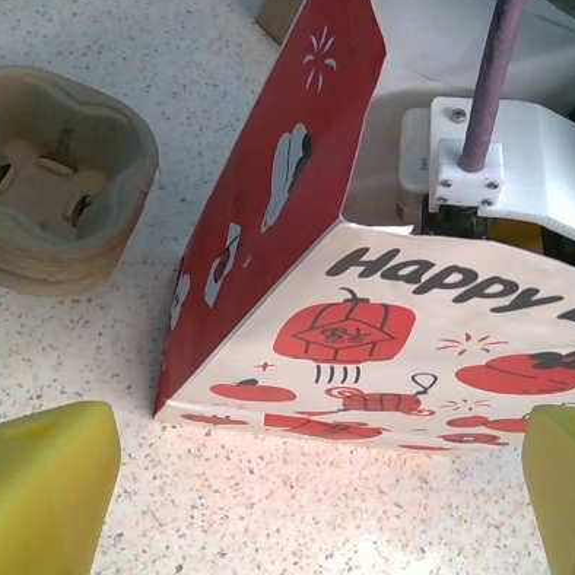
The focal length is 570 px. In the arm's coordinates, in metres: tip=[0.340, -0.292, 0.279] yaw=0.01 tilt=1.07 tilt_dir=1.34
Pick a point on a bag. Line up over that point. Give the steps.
Bag: at (323, 323)
Where the gripper would land: (123, 525)
Error right in the picture ≈ 0.029 m
Error up in the picture ≈ 0.048 m
Picture right, in the arm's axes = (cos(yaw), sin(yaw)) = (cos(0.01), sin(0.01)) = (1.000, 0.010)
Picture up, in the arm's axes = (-sin(yaw), cos(yaw)) = (-0.010, 1.000)
Move = error right · picture right + error up · picture up = 0.029 · (1.000, 0.010) + 0.048 · (-0.010, 1.000) = (0.029, 0.048) m
Target = tip + move = (0.340, -0.292) + (0.029, 0.048) = (0.369, -0.244) m
Distance to move = √(0.029² + 0.048²) = 0.056 m
Lined up before the move (within 0.02 m)? 0.056 ≥ 0.02, so no
